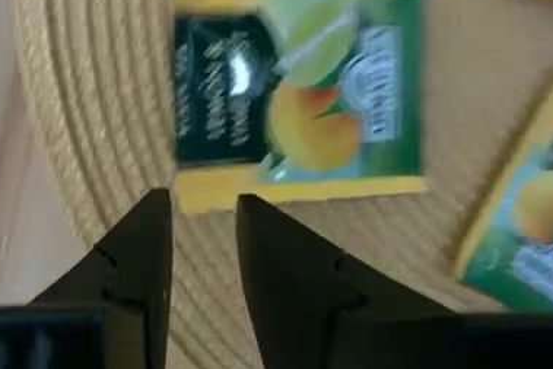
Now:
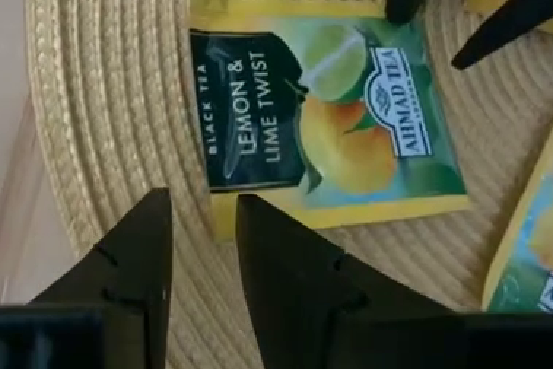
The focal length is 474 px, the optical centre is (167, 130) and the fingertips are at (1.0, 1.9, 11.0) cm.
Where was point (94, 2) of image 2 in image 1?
out of view
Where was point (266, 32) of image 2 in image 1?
[251, 13]
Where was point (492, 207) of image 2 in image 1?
[476, 178]
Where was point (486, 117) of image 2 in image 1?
[475, 92]
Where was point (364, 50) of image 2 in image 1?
[352, 31]
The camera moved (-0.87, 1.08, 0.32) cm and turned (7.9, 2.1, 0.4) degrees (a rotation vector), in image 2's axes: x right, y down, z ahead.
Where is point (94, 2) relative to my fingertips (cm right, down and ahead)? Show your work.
In image 1: out of view, so can't triangulate
Estimated depth ≈ 12.5 cm
Right of the camera = (x - centre x) * depth / focal length = (94 - 167) * 12.5 / 474 = -1.9 cm
Down from the camera = (y - centre y) * depth / focal length = (2 - 130) * 12.5 / 474 = -3.4 cm
Offset = (right, down, depth) - fingertips = (-1.9, -3.4, 12.5) - (1.0, 1.9, 11.0) = (-2.9, -5.3, 1.5) cm
Between the fingers? no
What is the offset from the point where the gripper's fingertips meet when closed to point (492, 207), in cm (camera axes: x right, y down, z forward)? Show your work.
In image 1: (476, 178)
Lens distortion: small
With the camera's turn undone = (476, 178) rotated by (-7.9, -2.1, -0.4) degrees = (459, 241)
Shift in y = 241 - 207 = 34 px
Pixels from centre = 241 - 130 = 111 px
Depth = (focal length * move down - pixels from centre * move ahead) / shift = (474 * 1.08 - 111 * 0.32) / 34 = (511.92 - 35.52) / 34 = 476.4 / 34 = 14.0 cm
Right of the camera = (x - centre x) * depth / focal length = (492 - 167) * 14.0 / 474 = 9.6 cm
Down from the camera = (y - centre y) * depth / focal length = (207 - 130) * 14.0 / 474 = 2.3 cm
Offset = (right, down, depth) - fingertips = (9.6, 2.3, 14.0) - (1.0, 1.9, 11.0) = (8.6, 0.4, 3.0) cm
Between the fingers? no
